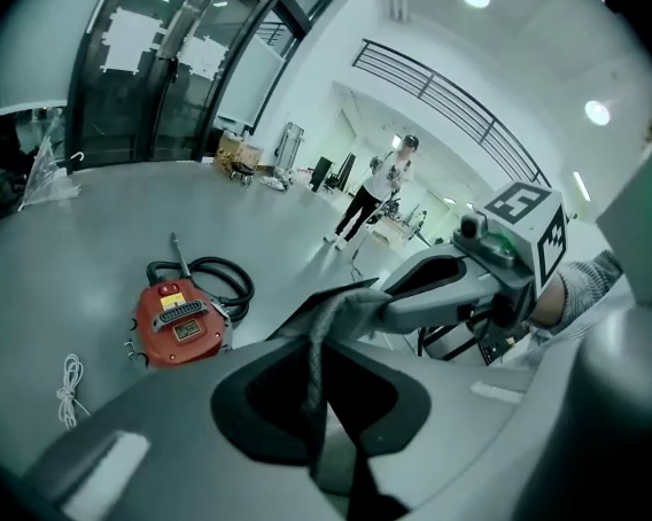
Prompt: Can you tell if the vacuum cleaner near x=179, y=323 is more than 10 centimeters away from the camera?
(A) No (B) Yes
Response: (B)

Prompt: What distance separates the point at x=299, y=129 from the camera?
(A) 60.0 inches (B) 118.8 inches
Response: (B)

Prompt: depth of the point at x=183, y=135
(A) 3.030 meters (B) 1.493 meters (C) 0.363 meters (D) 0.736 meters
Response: (B)

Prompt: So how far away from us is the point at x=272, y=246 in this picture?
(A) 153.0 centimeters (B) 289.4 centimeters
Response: (A)

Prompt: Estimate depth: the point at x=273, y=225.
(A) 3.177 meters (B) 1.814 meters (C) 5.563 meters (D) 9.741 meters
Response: (B)

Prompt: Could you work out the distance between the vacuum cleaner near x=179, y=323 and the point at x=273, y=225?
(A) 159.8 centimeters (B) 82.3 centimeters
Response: (A)

